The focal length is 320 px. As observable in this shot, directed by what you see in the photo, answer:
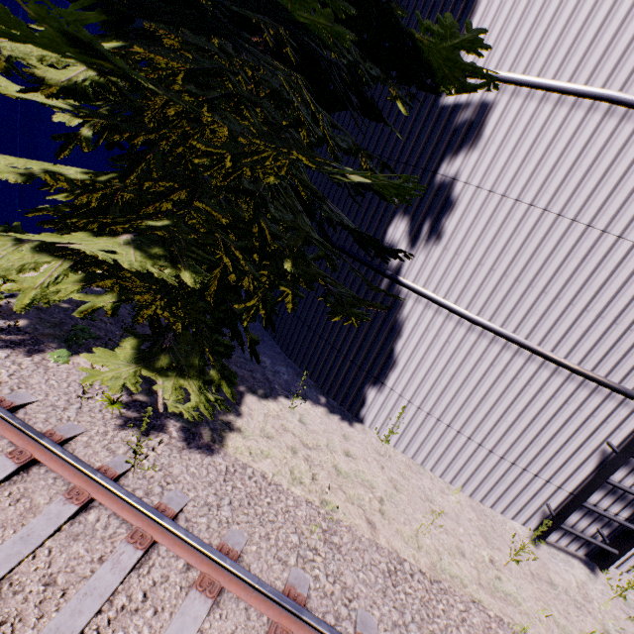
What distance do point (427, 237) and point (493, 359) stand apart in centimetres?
218

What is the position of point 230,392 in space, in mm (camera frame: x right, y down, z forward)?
(-1337, 1169, 4891)

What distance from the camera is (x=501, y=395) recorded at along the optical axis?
4.98 metres

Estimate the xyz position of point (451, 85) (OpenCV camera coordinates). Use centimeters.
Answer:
(196, -338, 464)

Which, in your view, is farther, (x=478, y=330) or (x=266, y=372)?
(x=266, y=372)

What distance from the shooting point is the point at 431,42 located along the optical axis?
4.17 metres

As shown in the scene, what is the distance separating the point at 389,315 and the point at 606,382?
10.3ft

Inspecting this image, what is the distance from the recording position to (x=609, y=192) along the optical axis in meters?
3.99

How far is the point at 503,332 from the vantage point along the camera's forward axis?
4.77 meters

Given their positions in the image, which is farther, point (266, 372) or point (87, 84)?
point (266, 372)

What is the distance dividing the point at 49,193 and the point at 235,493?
867 cm

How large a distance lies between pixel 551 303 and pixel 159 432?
5.71m

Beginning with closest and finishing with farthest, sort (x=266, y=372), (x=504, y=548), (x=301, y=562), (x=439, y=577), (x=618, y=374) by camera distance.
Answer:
(x=301, y=562) < (x=439, y=577) < (x=618, y=374) < (x=504, y=548) < (x=266, y=372)

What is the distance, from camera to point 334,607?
3.17 metres

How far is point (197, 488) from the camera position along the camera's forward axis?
3.73 metres

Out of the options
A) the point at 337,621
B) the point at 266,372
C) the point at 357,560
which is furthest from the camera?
the point at 266,372

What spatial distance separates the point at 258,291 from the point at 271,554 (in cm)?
339

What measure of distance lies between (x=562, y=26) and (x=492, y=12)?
95 cm

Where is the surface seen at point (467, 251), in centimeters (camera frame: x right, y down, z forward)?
(230, -101, 486)

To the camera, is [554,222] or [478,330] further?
[478,330]

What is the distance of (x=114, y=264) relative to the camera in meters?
4.96

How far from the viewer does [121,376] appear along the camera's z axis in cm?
380

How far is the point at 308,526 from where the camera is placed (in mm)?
3887
